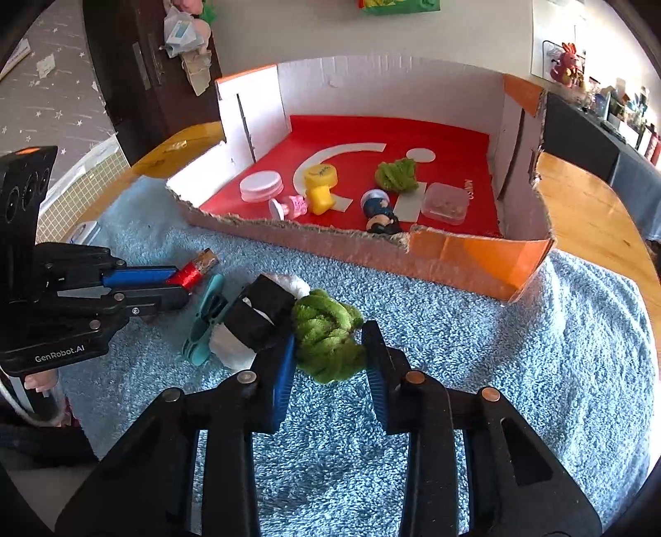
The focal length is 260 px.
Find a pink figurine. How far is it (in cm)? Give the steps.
Position in the image: (288, 207)
Endpoints: (269, 210), (307, 205)
Span in the image = √((307 - 269)² + (210 - 205)²) = 38 px
Real span ≈ 2.7 cm
Distance from the camera = focal length · real span / span in the image = 260 · 2.7 / 38 = 18.5 cm
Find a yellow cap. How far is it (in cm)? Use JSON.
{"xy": [322, 174], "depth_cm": 21.2}
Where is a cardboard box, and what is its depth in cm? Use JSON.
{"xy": [485, 112], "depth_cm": 19.9}
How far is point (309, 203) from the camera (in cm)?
18.2
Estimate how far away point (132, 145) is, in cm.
87.7
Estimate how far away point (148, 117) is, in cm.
74.4
